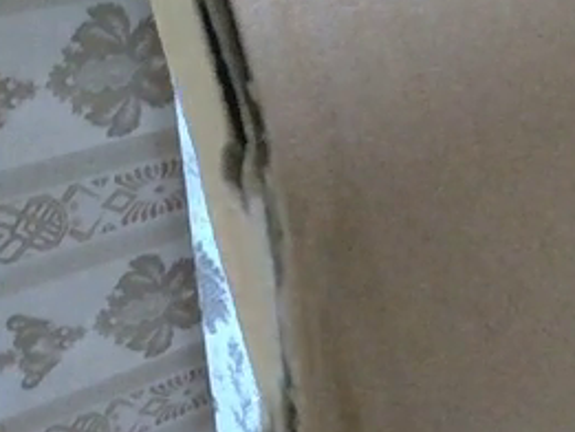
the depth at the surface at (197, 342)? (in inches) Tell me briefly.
The distance from the camera to the surface at (197, 342) is 21.3 in.

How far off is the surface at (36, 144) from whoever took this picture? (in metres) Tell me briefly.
The distance between the lens and the surface at (36, 144) is 0.441 m.

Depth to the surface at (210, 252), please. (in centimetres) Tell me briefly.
Measured from the camera, the surface at (210, 252) is 47.7 cm away.

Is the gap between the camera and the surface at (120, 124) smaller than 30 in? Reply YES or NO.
YES

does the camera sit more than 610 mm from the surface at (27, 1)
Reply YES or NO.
NO

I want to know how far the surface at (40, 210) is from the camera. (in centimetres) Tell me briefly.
The distance from the camera to the surface at (40, 210) is 45.4 cm.

